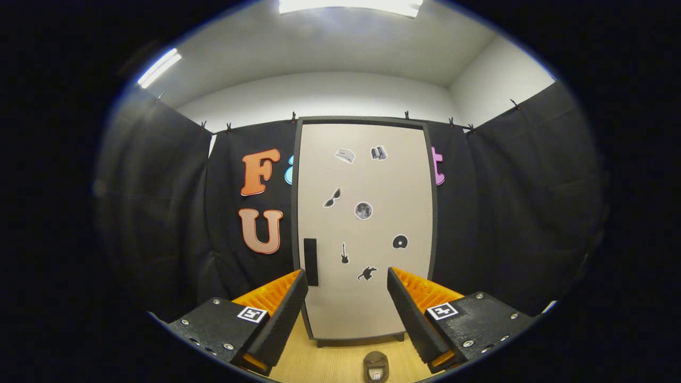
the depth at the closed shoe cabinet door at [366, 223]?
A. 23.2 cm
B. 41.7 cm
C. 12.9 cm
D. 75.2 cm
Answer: B
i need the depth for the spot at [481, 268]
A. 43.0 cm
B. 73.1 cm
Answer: B
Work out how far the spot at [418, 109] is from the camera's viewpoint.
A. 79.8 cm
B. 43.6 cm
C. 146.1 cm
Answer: C
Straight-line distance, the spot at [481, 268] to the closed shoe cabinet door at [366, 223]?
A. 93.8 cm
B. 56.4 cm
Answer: A
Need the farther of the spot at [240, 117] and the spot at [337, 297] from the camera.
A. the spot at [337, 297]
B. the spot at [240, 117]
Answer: B
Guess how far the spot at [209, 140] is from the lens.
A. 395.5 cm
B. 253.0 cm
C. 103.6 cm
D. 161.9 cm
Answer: C
